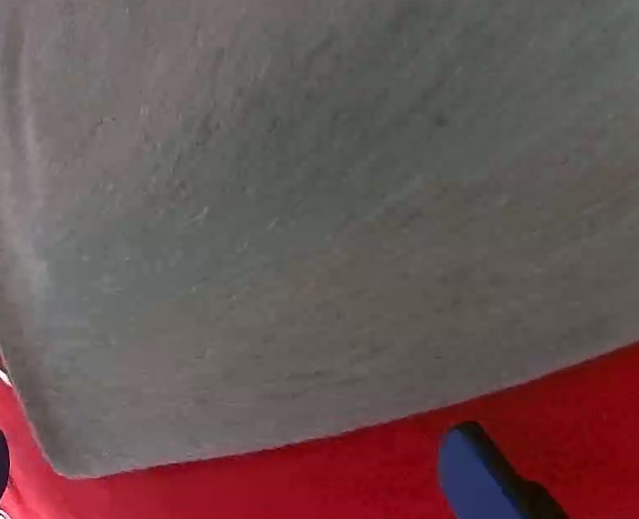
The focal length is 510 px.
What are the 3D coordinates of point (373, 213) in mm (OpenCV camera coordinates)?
(13, -11, 120)

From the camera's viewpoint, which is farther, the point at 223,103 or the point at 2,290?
the point at 2,290

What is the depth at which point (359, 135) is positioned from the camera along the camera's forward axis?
0.389 ft

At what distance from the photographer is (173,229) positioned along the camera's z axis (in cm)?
15.8

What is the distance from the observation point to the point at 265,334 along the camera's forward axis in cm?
14.5

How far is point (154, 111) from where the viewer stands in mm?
155

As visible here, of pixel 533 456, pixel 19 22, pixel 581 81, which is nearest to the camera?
pixel 581 81

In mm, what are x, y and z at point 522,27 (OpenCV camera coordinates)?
(44, -47, 93)

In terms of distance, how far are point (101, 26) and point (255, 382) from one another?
137 mm

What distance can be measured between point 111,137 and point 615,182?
15.6cm

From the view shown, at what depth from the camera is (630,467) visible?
0.109 m

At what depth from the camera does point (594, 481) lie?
115 mm

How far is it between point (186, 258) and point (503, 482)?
11.2cm

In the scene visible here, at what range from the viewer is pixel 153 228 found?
0.537 ft

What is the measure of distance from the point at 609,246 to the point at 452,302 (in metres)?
0.038

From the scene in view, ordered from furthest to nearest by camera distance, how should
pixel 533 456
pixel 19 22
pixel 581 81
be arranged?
pixel 19 22 → pixel 533 456 → pixel 581 81

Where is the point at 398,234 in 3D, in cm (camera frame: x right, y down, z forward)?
(1.8, -0.6, 11.8)

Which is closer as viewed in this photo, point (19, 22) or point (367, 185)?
point (367, 185)

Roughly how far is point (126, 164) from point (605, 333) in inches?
6.01

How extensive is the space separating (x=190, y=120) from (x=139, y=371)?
0.097 m

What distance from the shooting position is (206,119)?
0.143m

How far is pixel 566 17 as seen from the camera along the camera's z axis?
0.088m
